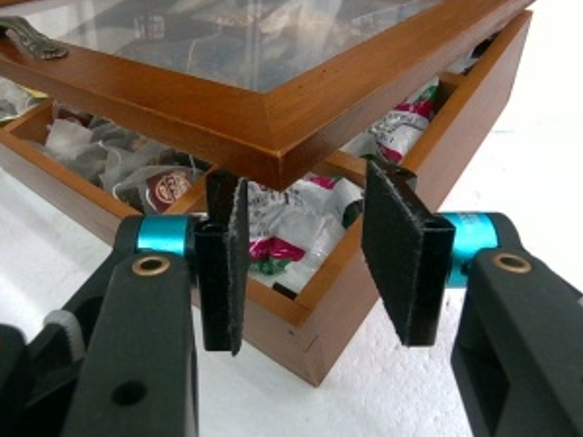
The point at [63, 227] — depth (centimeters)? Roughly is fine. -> 23 cm
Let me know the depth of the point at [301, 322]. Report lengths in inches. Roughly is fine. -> 5 in
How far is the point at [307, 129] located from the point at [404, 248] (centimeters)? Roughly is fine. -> 3 cm
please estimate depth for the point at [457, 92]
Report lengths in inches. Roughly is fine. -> 7 in
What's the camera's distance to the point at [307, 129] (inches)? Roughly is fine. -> 3 in
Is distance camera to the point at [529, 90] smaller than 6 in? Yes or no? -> no
